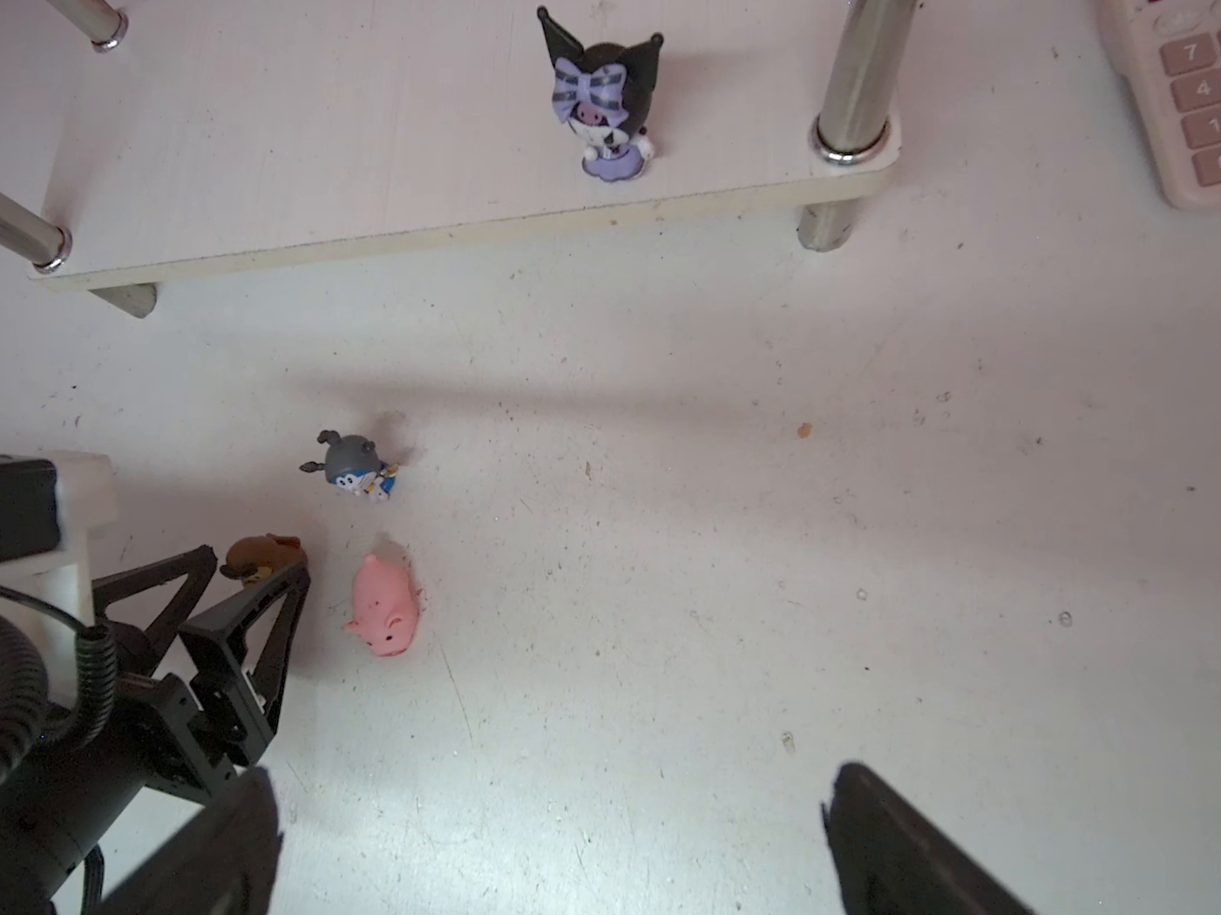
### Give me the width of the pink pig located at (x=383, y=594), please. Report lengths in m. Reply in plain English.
The pink pig located at (x=383, y=594) is roughly 0.034 meters across.

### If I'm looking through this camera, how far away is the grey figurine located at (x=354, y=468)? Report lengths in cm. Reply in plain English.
The camera is separated from the grey figurine located at (x=354, y=468) by 31.8 centimeters.

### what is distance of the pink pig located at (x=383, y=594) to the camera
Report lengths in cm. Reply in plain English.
The distance from the camera to the pink pig located at (x=383, y=594) is 30.9 centimeters.

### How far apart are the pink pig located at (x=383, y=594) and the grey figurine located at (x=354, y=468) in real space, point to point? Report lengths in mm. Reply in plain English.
The actual distance between the pink pig located at (x=383, y=594) and the grey figurine located at (x=354, y=468) is close to 65 millimeters.

